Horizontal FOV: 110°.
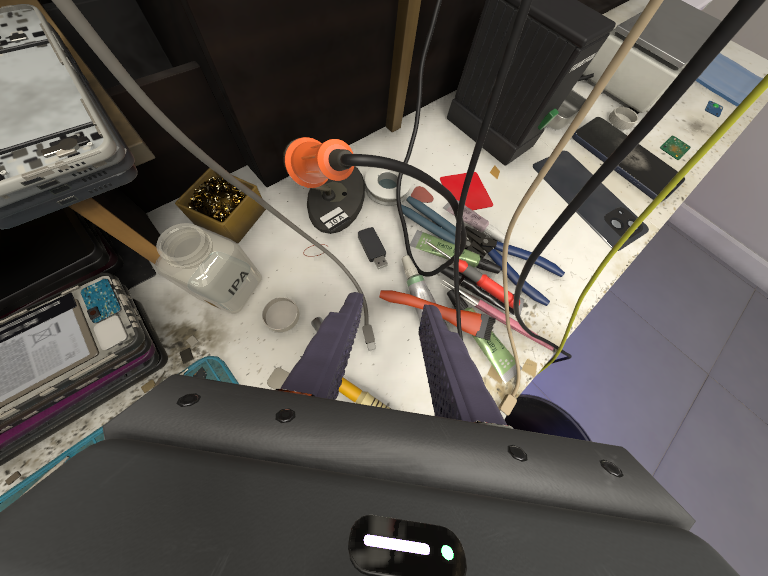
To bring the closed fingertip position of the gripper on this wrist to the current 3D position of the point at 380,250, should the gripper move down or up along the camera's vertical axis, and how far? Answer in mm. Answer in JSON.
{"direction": "up", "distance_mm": 61}

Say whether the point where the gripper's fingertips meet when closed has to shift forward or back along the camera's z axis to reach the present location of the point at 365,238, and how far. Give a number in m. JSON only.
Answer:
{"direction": "forward", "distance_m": 0.098}

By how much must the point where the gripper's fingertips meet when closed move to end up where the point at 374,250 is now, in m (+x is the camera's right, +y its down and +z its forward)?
(-0.016, -0.061, 0.093)

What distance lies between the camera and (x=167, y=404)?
6.4 cm

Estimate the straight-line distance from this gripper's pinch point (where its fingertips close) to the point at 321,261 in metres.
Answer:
0.13

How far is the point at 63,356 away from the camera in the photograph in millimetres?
202

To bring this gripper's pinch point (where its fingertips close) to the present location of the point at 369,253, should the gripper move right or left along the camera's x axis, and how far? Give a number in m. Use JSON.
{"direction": "left", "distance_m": 0.022}

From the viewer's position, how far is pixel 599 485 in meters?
0.06

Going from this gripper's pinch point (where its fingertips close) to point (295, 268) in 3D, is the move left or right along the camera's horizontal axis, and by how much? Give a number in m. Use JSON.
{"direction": "left", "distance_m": 0.102}

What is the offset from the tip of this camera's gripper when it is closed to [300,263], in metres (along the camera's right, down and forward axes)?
(-0.098, -0.046, 0.088)

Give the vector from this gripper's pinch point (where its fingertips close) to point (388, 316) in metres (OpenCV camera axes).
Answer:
(-0.001, 0.010, 0.074)

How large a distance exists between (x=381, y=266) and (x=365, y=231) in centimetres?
4.7

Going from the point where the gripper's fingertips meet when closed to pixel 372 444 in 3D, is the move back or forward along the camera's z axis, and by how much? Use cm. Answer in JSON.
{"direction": "back", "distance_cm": 14.5}

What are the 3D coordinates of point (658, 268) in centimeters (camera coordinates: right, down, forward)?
(131.6, -9.4, 129.0)

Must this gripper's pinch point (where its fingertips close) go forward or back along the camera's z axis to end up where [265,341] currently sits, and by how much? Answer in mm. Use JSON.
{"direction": "forward", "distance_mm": 53}

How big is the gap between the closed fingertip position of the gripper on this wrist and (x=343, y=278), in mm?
104

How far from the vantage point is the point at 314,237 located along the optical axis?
0.31 m

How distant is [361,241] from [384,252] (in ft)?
0.10

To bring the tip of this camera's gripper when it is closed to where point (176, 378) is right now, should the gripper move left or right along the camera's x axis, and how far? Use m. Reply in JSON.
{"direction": "left", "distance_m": 0.062}

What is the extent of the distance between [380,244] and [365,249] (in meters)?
0.02
